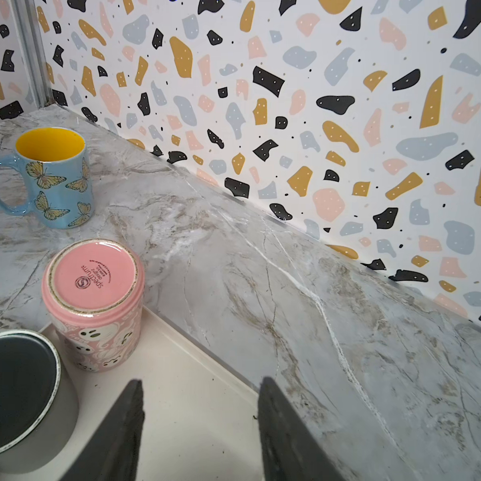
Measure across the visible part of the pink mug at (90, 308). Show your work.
Real size ≈ 13.3 cm
Opposite edges: (85, 369), (97, 238)
Apparent size = √((97 − 85)² + (369 − 238)²) = 132 px
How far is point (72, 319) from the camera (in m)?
0.21
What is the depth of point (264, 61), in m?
0.42
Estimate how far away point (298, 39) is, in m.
0.38
